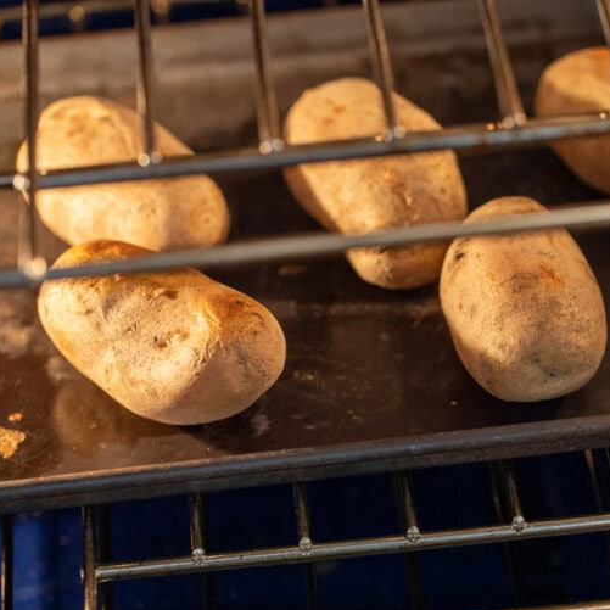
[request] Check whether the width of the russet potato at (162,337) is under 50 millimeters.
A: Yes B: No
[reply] B
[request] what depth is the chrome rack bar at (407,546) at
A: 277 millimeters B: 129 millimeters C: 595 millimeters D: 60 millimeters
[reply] C
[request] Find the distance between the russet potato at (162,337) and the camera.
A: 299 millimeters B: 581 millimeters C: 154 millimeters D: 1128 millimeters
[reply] B
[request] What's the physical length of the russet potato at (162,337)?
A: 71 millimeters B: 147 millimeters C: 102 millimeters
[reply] C
